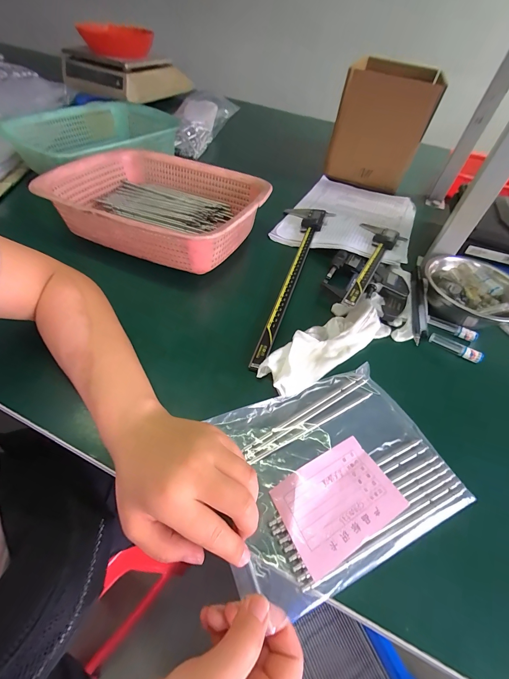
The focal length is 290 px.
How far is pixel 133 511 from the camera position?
0.639ft

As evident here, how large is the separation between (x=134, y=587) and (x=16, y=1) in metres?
2.131

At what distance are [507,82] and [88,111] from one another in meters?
0.749

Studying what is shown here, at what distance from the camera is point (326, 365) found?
317mm

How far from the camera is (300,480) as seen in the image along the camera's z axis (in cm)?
23.7

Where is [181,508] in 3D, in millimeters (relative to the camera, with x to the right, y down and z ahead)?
(-45, 104, 178)

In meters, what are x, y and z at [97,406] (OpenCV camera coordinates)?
(-0.127, 0.054, 0.235)

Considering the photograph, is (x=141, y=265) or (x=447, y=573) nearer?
(x=447, y=573)

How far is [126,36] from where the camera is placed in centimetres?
74.0

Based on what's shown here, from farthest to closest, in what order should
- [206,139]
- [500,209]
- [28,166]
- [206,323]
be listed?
[206,139], [28,166], [500,209], [206,323]

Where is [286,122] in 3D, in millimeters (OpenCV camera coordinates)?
(101, -694, 926)

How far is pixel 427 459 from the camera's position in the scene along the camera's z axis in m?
0.262

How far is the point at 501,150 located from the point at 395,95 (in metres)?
0.283

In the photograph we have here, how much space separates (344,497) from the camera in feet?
0.770

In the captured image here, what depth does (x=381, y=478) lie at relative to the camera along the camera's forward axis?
0.246m

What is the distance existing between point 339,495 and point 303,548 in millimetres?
49

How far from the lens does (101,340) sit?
262 millimetres

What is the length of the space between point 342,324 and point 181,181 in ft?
1.201

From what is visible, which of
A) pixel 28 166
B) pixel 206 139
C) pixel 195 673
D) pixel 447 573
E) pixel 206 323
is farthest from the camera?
pixel 206 139

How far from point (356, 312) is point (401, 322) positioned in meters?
0.068

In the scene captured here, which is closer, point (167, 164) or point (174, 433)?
point (174, 433)

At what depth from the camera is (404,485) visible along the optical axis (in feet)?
0.803
